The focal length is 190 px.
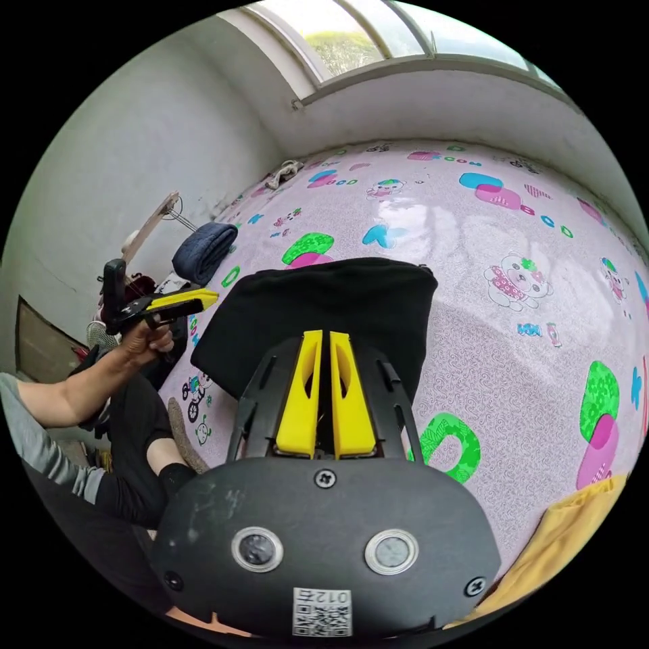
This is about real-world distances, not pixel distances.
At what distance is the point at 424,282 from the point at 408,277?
0.053 m

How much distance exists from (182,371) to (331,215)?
4.623 ft

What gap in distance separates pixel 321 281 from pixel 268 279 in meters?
0.180

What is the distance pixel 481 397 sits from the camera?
410 mm

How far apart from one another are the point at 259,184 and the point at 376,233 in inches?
122.59

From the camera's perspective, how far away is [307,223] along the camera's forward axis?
3.856 feet

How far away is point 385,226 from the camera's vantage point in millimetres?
858

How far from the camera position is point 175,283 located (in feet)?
5.428

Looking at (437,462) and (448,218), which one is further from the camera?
(448,218)

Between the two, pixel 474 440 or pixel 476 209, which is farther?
pixel 476 209

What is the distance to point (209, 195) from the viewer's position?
2.435m

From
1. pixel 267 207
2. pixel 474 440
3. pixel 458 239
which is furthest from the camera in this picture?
pixel 267 207

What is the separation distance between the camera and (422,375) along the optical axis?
0.508 m

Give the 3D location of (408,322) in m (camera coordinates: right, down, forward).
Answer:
(0.192, -0.021, 0.420)

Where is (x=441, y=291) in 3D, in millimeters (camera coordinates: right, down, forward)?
(409, -144, 599)

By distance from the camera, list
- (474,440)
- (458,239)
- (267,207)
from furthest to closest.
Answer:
(267,207)
(458,239)
(474,440)

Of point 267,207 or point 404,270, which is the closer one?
point 404,270

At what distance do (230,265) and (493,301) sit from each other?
65.49 inches

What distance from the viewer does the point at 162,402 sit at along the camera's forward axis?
0.931 m

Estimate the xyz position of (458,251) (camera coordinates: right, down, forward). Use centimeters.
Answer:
(54.0, -32.9, 63.0)

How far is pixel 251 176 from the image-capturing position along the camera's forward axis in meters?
2.698

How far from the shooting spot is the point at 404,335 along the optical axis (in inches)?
16.34

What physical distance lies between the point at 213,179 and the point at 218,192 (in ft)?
0.861
